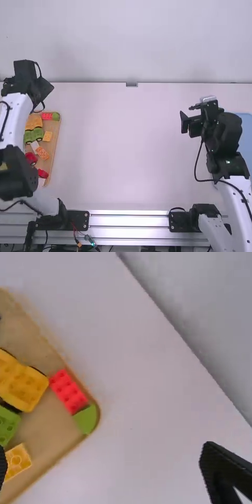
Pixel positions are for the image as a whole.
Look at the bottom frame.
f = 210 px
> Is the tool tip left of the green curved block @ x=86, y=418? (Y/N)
N.
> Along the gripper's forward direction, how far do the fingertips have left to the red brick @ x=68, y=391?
19.6 cm or so.
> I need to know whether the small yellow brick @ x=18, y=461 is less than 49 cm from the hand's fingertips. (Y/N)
Y.
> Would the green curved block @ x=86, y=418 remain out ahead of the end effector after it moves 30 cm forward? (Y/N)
N.
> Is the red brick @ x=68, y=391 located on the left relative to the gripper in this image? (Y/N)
Y.
